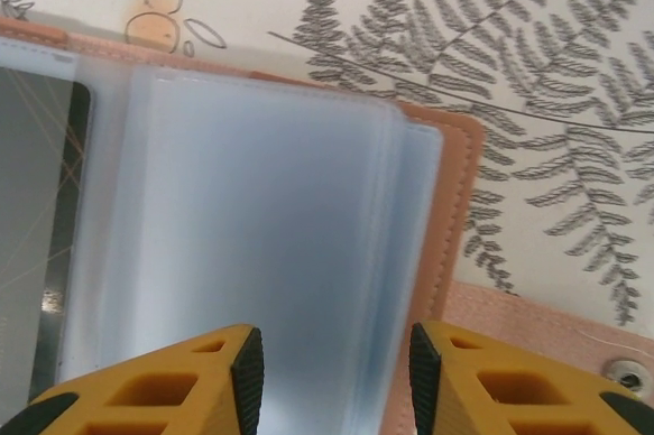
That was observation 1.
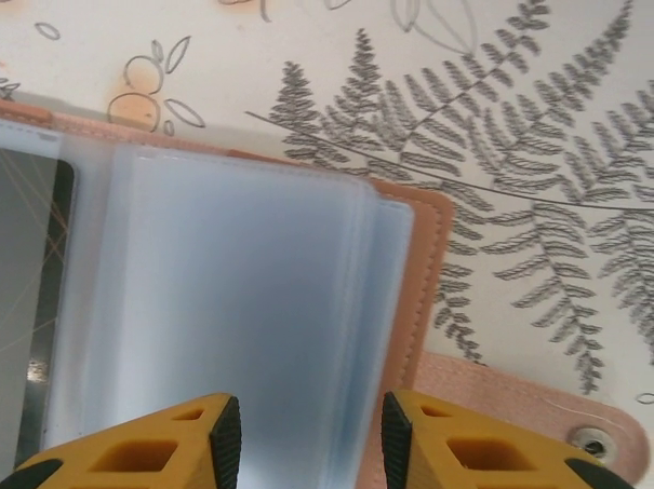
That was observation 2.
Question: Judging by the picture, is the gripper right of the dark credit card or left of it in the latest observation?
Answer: Right.

